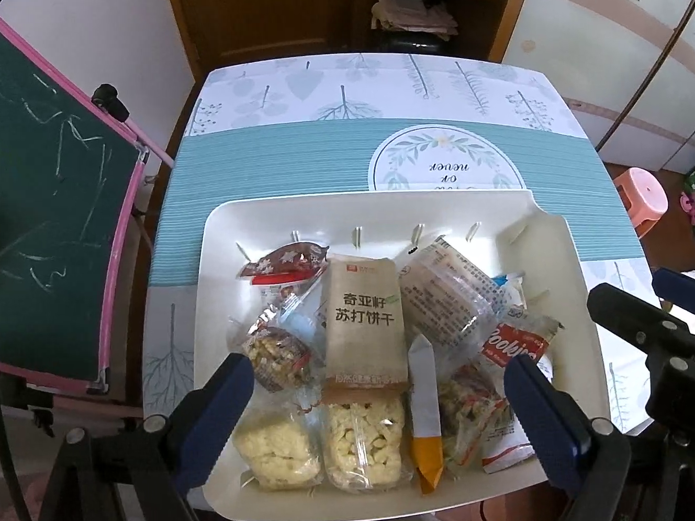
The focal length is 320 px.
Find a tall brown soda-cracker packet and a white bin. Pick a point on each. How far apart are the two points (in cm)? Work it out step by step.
Tall brown soda-cracker packet: at (367, 347), depth: about 22.1 cm
White bin: at (501, 229), depth: about 31.0 cm
Difference in the image plane: about 16.5 cm
Depth difference = 31.0 - 22.1 = 8.9 cm
Total distance = sqrt(difference in the image plane^2 + depth difference^2) = sqrt(16.5^2 + 8.9^2) = 18.7 cm
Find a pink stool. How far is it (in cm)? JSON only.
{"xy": [643, 196], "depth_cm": 89.4}
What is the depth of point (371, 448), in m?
0.207
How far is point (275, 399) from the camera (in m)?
0.216
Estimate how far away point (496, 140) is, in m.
0.406
